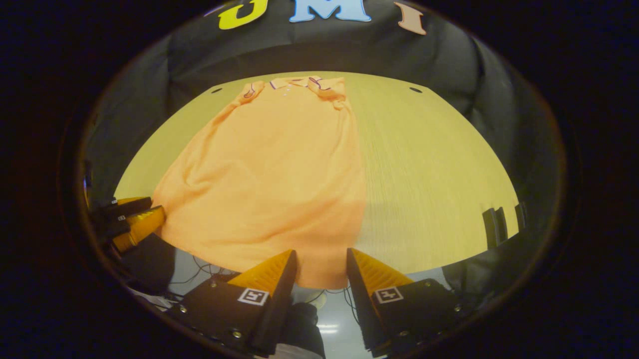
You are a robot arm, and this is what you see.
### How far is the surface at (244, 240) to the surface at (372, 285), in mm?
About 132 mm

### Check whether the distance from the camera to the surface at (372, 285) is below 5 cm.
Nope

